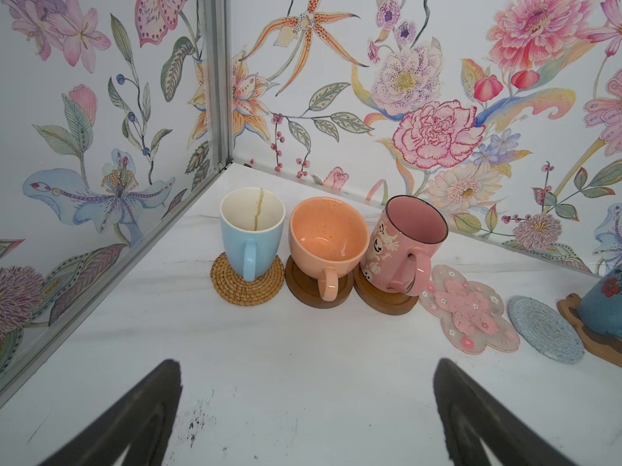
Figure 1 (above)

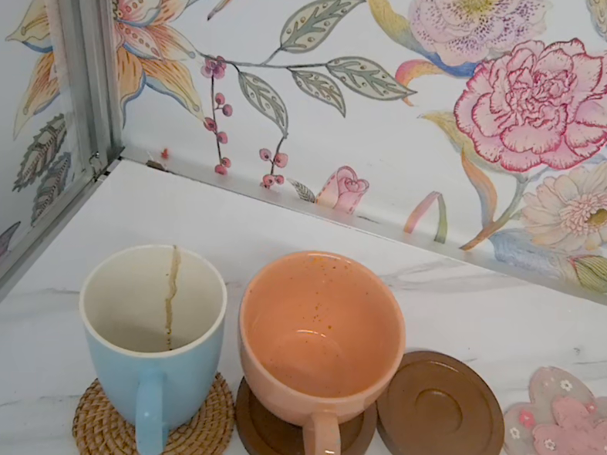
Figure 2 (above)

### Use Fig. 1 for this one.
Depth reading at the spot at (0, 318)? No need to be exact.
about 28cm

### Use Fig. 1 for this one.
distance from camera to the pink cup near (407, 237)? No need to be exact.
about 33cm

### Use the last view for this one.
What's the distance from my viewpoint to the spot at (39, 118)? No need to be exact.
about 54cm

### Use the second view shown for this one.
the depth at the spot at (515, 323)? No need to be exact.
about 50cm

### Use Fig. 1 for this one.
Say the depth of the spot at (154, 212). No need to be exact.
about 48cm

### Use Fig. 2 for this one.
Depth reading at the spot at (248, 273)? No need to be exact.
about 50cm

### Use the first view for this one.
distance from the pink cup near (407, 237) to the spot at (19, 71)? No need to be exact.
about 43cm

